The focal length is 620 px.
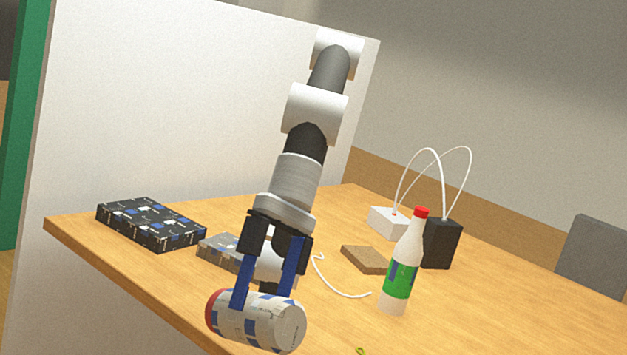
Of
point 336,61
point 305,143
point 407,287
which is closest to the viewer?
point 305,143

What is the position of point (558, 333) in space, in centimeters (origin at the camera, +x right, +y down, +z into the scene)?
(56.1, 35.8, 143.1)

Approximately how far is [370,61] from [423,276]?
2.984 feet

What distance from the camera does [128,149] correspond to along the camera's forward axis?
1504 millimetres

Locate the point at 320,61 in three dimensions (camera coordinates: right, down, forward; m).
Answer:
(0.011, -0.178, 0.961)

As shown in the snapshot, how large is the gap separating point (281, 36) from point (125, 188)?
617 mm

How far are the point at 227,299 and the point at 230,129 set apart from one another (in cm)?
101.8

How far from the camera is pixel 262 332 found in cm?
72.6

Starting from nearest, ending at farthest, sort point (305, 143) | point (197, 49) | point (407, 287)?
point (305, 143) → point (407, 287) → point (197, 49)

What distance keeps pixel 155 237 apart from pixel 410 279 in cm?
53.1

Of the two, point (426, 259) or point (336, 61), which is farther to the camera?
point (426, 259)

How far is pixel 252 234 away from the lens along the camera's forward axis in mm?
774

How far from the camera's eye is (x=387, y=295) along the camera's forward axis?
1294 mm

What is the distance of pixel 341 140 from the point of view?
2.220m

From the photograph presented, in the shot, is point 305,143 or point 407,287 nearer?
point 305,143

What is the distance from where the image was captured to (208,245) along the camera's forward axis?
1312 millimetres

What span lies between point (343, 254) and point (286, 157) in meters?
0.778

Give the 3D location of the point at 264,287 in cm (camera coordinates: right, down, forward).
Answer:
(-8.7, 19.4, 110.2)

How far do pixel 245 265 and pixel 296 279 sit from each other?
12.31 inches

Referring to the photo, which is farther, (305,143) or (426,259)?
(426,259)

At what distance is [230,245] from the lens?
1341mm

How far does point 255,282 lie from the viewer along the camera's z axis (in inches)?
50.03

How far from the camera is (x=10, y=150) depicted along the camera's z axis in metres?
2.371
